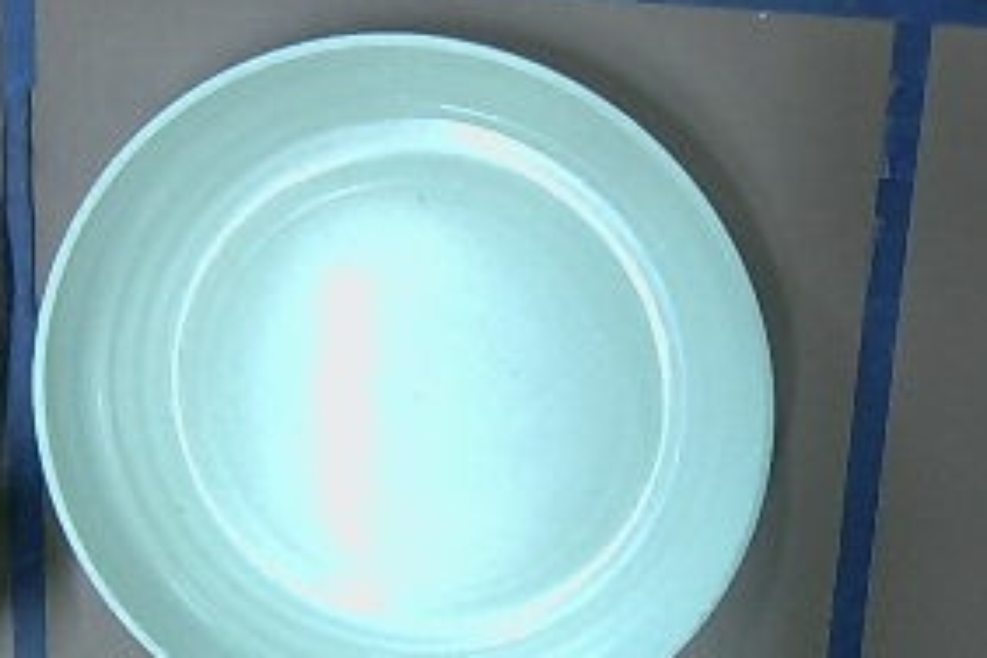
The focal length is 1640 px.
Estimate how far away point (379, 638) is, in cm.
46.8
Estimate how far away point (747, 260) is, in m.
0.450
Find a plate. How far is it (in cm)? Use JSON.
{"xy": [407, 397], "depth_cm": 45.3}
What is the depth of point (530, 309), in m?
0.446
